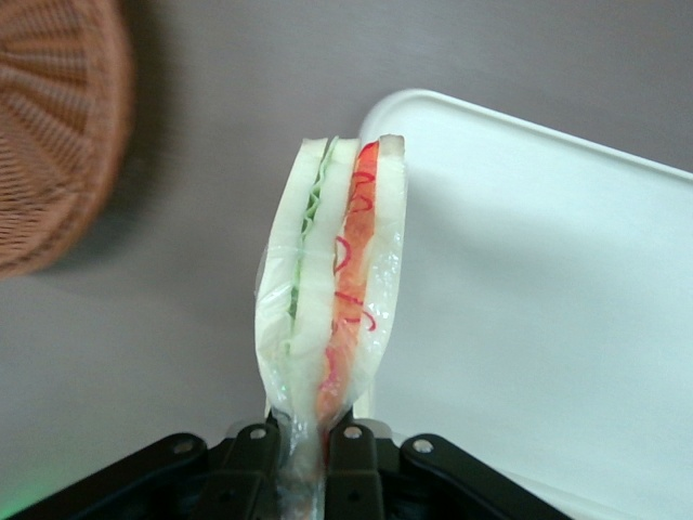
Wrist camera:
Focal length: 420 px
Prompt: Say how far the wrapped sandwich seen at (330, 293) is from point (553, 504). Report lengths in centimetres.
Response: approximately 32.1 cm

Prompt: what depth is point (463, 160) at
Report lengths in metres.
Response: approximately 0.265 m

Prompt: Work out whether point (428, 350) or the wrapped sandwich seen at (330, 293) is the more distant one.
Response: point (428, 350)

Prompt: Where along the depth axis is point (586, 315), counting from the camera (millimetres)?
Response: approximately 284 mm

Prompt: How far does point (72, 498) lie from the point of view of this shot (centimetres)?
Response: approximately 9.1 cm

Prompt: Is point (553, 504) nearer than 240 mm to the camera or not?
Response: nope

